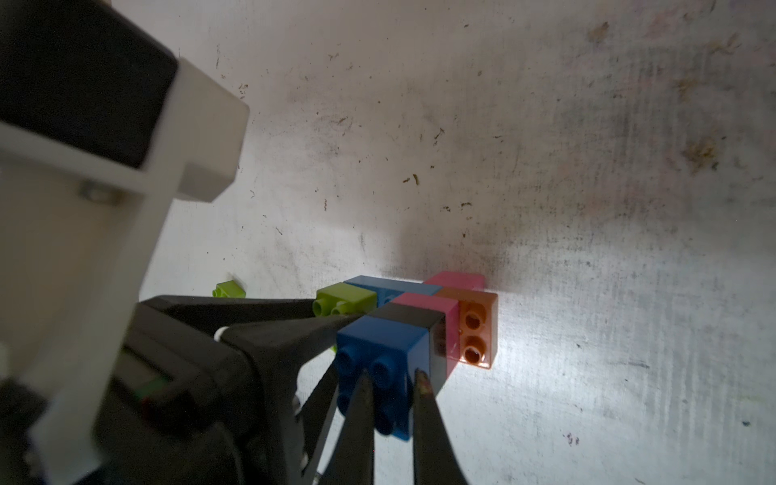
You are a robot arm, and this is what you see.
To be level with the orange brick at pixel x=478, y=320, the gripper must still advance 4.6 centimetres.
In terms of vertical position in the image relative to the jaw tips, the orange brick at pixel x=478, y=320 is further up.
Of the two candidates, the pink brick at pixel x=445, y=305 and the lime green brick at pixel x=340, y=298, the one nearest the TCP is the pink brick.
